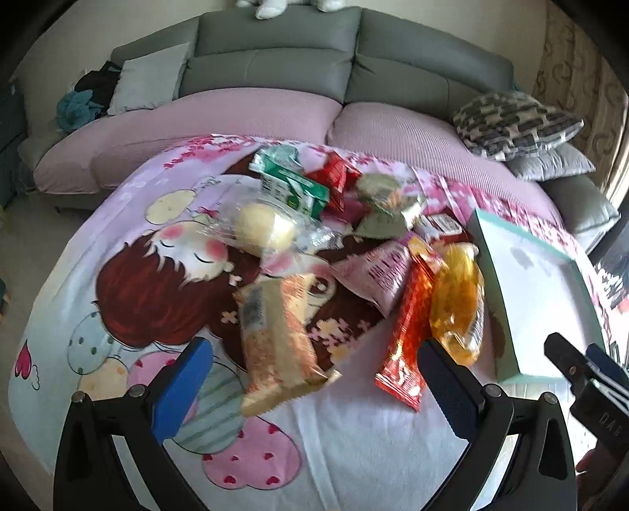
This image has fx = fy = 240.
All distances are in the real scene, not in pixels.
Please determine how far apart pixel [453, 422] and pixel [447, 263] are.
16.3 cm

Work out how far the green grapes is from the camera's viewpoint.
green grapes not found

Point to an orange bag.
[458, 302]

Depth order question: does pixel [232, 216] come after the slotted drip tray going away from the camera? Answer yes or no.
not visible

Point to a pink pouch.
[379, 271]

Is the beige cracker pack less than 30 cm away from where the picture was taken? Answer yes or no.
yes

